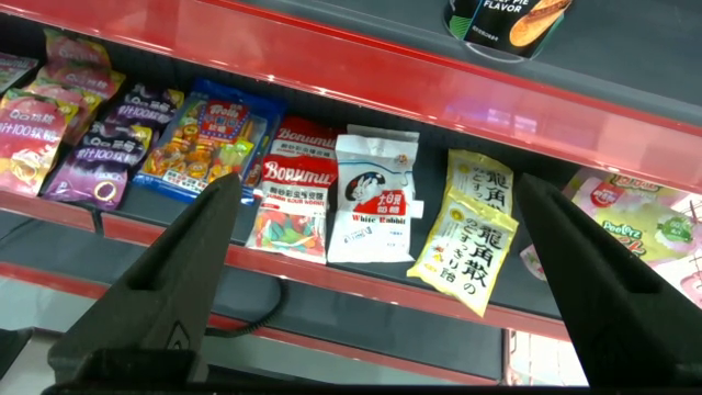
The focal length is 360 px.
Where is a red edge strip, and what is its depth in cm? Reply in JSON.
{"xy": [77, 286], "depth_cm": 89.8}
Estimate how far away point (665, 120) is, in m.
0.289
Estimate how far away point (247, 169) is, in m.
0.607
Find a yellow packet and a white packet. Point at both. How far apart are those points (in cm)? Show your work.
Yellow packet: pixel (472, 235), depth ≈ 62.0 cm
White packet: pixel (376, 159), depth ≈ 62.6 cm
Offset across the image ≈ 21.0 cm
Depth offset = 62.6 - 62.0 = 0.6 cm
Total distance = √(offset across the image² + depth offset²) = √(21.0² + 0.6²) = 21.0 cm
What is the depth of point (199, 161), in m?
0.591
